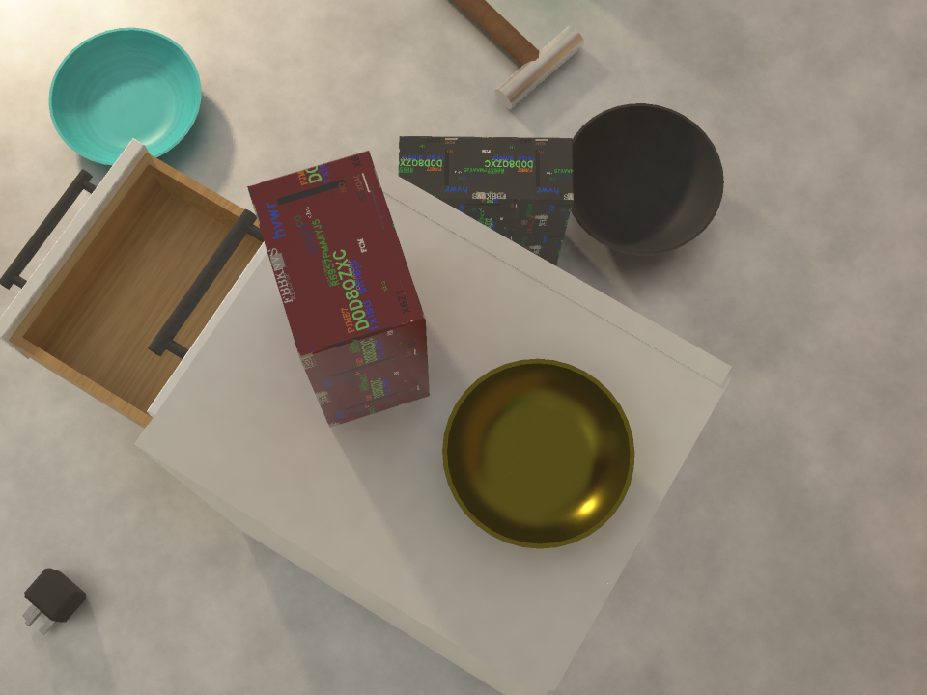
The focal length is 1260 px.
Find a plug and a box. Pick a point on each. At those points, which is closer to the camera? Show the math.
Plug: pixel (52, 598), depth ≈ 118.1 cm
Box: pixel (345, 287), depth ≈ 65.8 cm
Compare the depths: 65.8 < 118.1
Closer: box
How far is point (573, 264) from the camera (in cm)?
132.0
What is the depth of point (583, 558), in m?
0.797
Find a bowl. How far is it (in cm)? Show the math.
Position in the image: (644, 179)
Edges: (645, 255), (649, 105)
Size in pixels = √((649 - 645)² + (255 - 105)²) = 150 px
Physical size ≈ 15.7 cm
Depth = focal length · physical size / size in pixels = 1260 · 15.7 / 150 = 131.9 cm
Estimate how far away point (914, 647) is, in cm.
122.2
